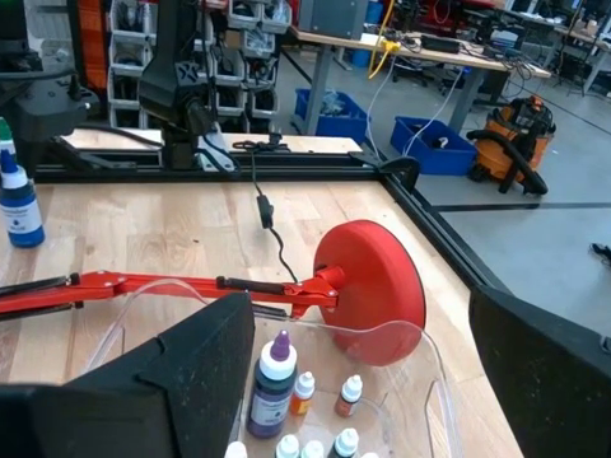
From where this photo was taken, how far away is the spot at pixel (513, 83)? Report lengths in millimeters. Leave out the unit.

5150

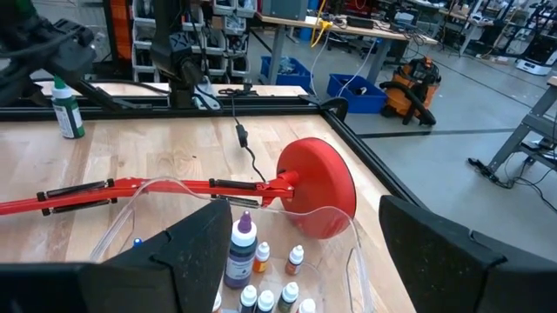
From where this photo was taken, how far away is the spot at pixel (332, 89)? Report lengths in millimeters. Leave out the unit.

3230

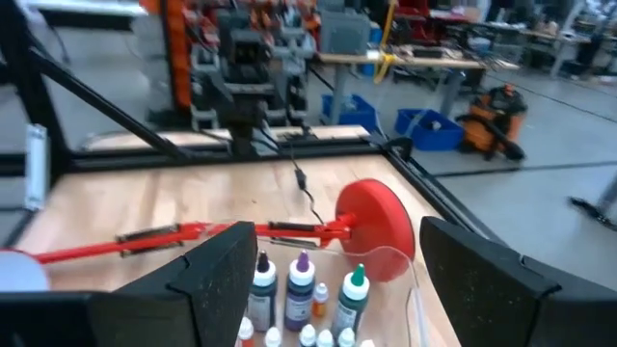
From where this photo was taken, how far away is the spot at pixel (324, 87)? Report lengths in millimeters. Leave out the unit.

4334

